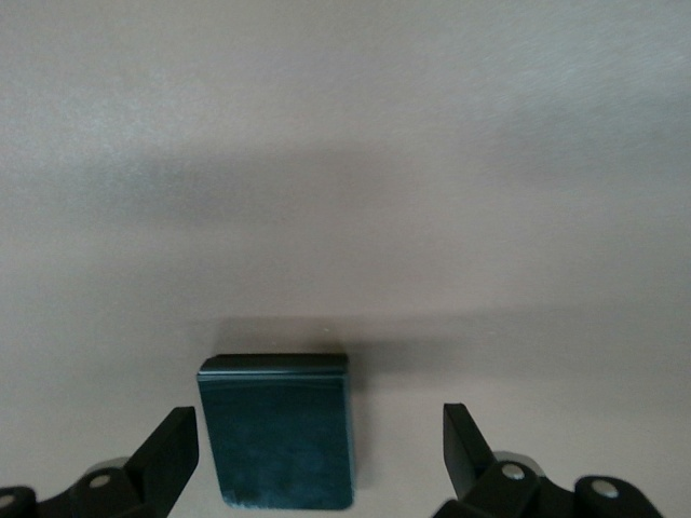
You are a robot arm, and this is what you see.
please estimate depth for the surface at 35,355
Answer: approx. 0.216 m
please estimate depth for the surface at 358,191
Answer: approx. 0.176 m
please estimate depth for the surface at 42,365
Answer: approx. 0.217 m
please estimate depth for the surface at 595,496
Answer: approx. 0.093 m
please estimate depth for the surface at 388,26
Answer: approx. 0.157 m
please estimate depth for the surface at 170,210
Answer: approx. 0.186 m
